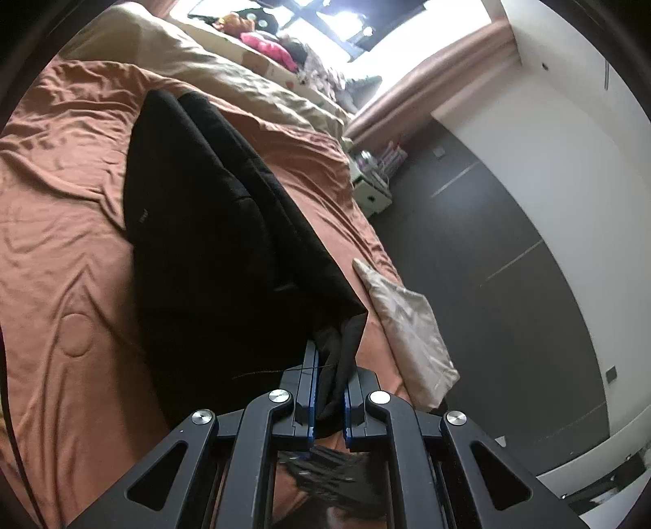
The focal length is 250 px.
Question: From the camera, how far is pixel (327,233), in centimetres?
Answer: about 70.4 cm

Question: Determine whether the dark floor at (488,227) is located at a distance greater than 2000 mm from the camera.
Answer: no

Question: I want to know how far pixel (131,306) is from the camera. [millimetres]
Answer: about 243 mm

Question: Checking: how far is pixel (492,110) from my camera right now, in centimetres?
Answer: about 127.1 cm

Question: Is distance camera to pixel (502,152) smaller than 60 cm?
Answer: no

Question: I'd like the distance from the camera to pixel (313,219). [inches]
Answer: about 27.5 in

